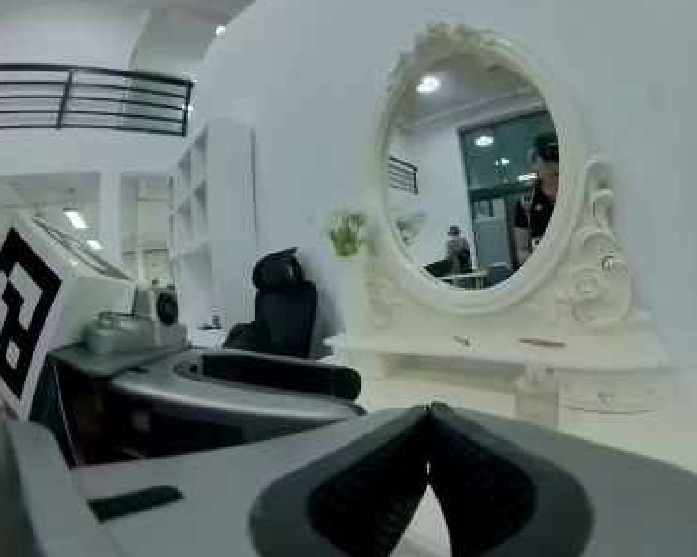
Which has the lower depth value, the surface at (x=194, y=223) or the surface at (x=302, y=320)?

The surface at (x=302, y=320).

Give the depth of the surface at (x=642, y=286) relative to the camera.

31.9 centimetres.

How far is the surface at (x=253, y=242) from me, looking through this camera?

149.3 centimetres.

